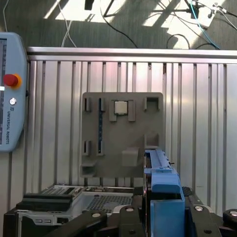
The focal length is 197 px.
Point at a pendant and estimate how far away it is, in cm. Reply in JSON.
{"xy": [3, 94], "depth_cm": 48.0}
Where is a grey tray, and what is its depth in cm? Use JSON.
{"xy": [109, 148], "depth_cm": 49.9}
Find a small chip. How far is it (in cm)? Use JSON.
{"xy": [121, 107], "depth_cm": 49.5}
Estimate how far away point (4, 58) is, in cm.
48.2
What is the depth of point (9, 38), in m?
0.481
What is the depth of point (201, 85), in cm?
51.7
